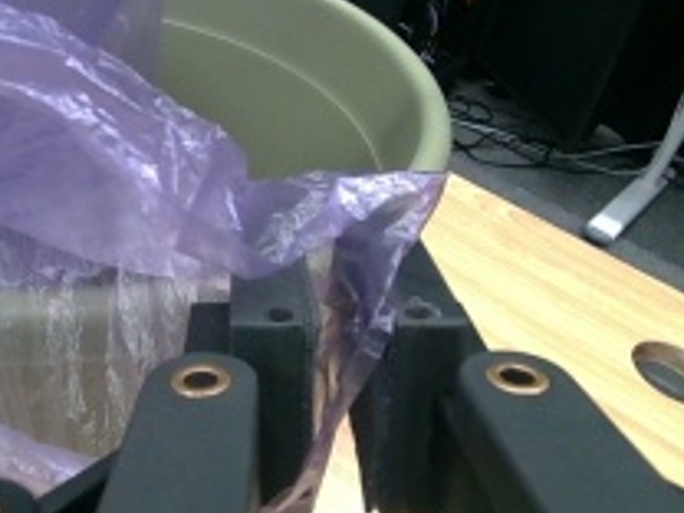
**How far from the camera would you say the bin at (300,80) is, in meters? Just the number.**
0.26

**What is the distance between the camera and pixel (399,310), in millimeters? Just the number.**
79

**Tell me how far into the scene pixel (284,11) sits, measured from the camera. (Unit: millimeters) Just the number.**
259

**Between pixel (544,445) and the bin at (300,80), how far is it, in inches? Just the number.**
9

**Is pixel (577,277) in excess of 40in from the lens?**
no

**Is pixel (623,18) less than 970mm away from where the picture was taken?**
no

